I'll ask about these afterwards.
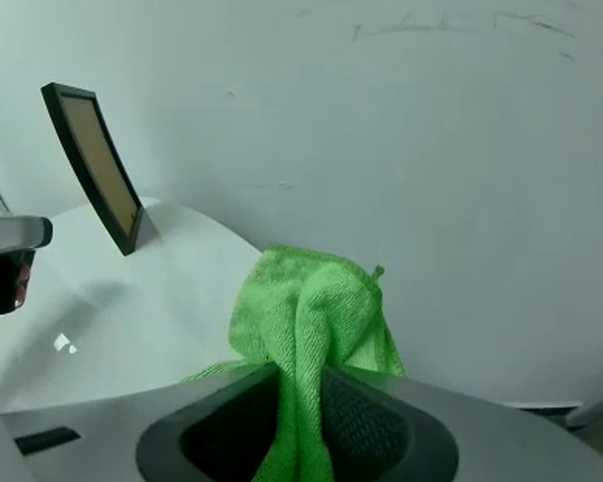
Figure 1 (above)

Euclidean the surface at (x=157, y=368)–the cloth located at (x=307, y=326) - 5 in.
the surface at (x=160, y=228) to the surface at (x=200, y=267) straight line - 5 in.
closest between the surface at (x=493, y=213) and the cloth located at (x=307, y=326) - The cloth located at (x=307, y=326).
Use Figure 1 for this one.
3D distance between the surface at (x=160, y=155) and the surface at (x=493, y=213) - 19 in.
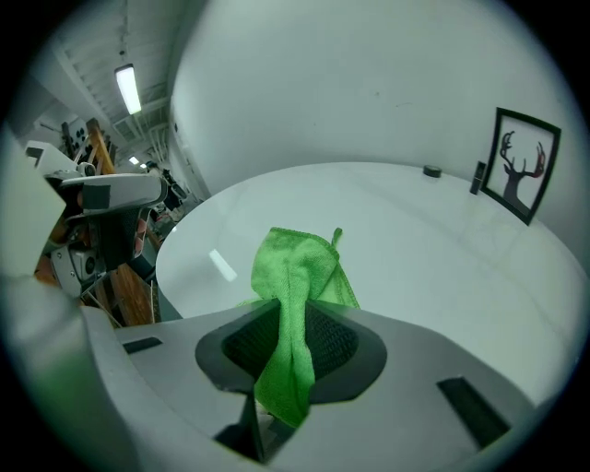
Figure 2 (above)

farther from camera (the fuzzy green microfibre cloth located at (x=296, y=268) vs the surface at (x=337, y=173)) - The surface at (x=337, y=173).
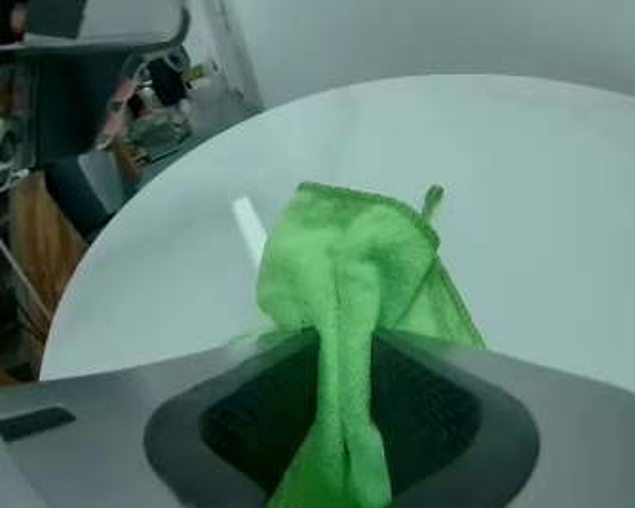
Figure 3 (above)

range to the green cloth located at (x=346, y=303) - 5 in.
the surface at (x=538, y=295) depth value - 5 in.
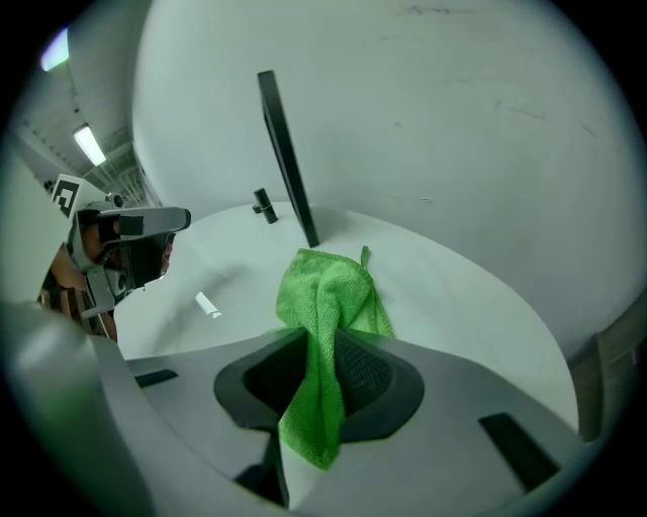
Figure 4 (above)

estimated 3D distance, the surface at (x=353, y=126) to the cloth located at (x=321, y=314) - 11 in.
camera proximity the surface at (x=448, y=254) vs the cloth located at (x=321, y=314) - The cloth located at (x=321, y=314).
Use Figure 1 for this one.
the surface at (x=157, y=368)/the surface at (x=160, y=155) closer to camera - The surface at (x=157, y=368).
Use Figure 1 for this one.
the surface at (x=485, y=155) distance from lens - 8 in.
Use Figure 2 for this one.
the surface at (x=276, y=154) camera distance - 27 in.
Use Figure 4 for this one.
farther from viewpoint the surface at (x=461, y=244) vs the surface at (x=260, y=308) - The surface at (x=461, y=244).
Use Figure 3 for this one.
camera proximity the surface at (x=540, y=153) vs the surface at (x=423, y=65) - The surface at (x=540, y=153).
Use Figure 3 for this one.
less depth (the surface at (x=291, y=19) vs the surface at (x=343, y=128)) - The surface at (x=343, y=128).
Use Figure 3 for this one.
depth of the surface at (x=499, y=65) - 14 in.
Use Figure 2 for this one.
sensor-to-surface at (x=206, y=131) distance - 40 in.
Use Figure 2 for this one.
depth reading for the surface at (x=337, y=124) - 16 in.
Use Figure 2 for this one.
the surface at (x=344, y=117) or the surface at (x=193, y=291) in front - The surface at (x=193, y=291).
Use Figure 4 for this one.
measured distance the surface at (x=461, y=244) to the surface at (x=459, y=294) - 8 in.
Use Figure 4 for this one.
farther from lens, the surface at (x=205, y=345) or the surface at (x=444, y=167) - The surface at (x=444, y=167).
